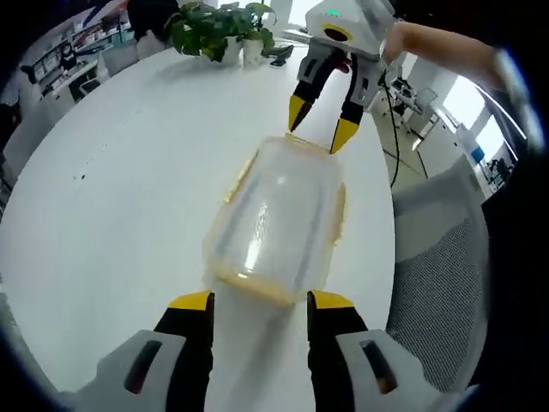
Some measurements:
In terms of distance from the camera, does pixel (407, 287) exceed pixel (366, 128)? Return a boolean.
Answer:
false
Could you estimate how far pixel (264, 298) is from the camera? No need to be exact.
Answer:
approximately 192 mm
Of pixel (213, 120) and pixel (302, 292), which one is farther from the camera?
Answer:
pixel (213, 120)
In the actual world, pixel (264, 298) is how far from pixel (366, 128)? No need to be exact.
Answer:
approximately 496 mm
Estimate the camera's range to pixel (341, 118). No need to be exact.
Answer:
approximately 174 mm
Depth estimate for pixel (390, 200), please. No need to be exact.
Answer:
approximately 307 mm
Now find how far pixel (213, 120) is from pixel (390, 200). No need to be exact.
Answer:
approximately 394 mm
